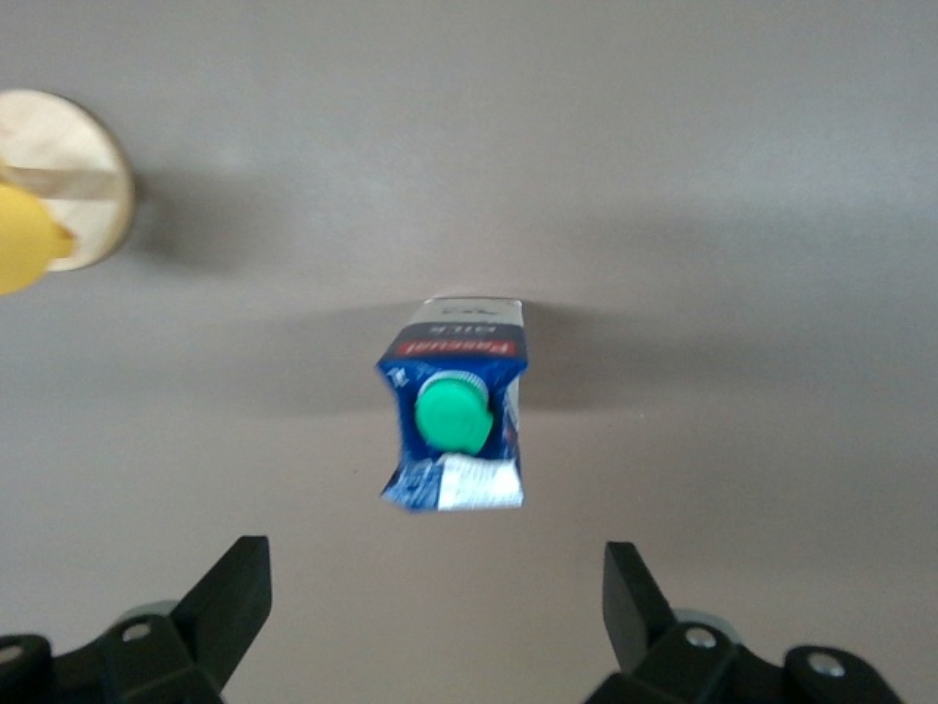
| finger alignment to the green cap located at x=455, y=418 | 0.2 cm right and 2.7 cm up |
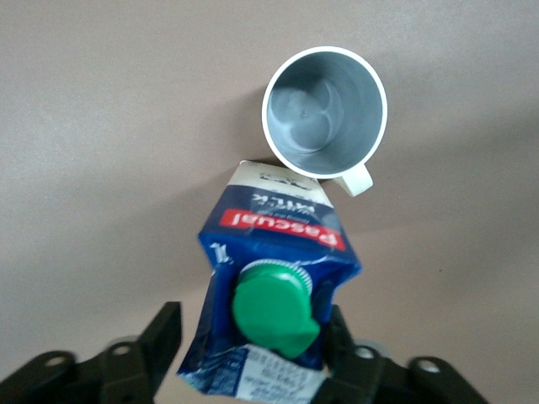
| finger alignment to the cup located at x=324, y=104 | 5.8 cm right and 14.2 cm up |
